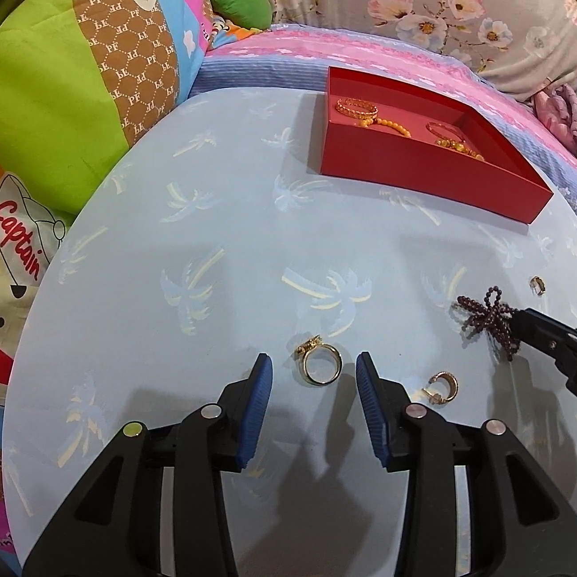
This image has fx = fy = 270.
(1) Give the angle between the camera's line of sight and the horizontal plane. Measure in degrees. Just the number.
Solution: 58
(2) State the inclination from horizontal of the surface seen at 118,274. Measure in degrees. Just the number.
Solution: 0
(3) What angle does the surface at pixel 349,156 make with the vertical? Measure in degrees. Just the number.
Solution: 1
